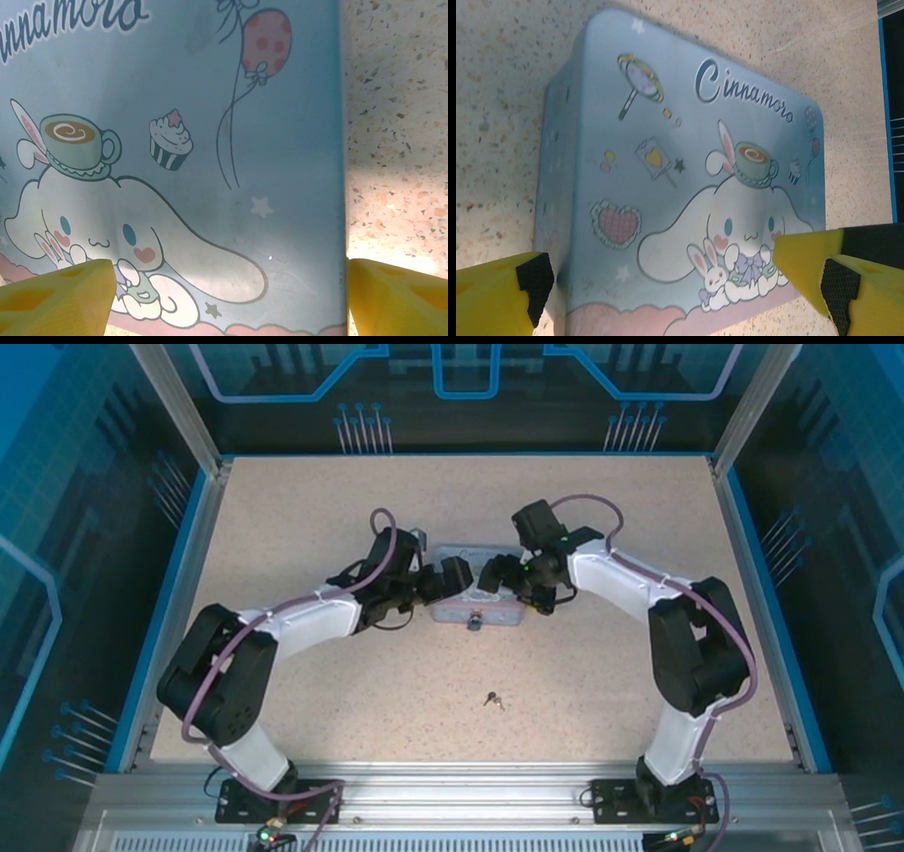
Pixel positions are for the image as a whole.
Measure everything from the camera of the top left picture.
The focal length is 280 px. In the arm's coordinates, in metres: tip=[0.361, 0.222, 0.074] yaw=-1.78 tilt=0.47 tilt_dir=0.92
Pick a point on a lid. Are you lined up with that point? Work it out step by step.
Lid: pixel (280, 140)
Going straight down, the gripper lands at: (229, 272)
Gap right in the image ≈ 0.018 m
Gap up in the image ≈ 0.048 m
Image right, in the arm's axes = (cos(yaw), sin(yaw)) = (cos(-1.78), sin(-1.78)) = (-0.208, -0.978)
Image up, in the arm's axes = (-sin(yaw), cos(yaw)) = (0.978, -0.208)
Move = gap right × image right + gap up × image up = 0.018 × (-0.208, -0.978) + 0.048 × (0.978, -0.208) = (0.043, -0.028) m
Target = tip + move = (0.361, 0.222) + (0.043, -0.028) = (0.404, 0.194) m
Length of the move = √(0.043² + (-0.028)²) = 0.051 m
Lined up (within 0.02 m)? 0.051 ≥ 0.02, so no
